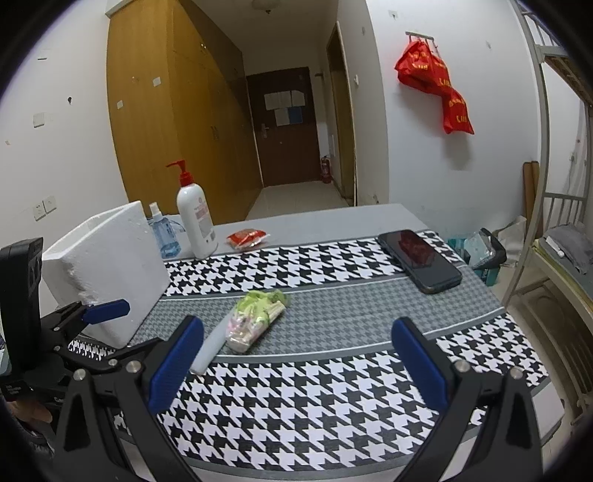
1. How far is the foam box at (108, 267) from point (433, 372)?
about 14 inches
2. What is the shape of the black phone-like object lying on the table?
A flat rectangle with rounded corners.
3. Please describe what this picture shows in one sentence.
The picture shows a gripper with blue pads in front of a table covered with a black-and-white houndstooth cloth, on which several household items rest, in a room with a wooden wardrobe, a dark door and a metal bunk bed.
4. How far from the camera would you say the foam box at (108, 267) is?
about 9 inches
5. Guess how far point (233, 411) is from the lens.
about 7 inches
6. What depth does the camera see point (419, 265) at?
about 12 inches
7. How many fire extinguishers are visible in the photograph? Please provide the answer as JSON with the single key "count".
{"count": 1}
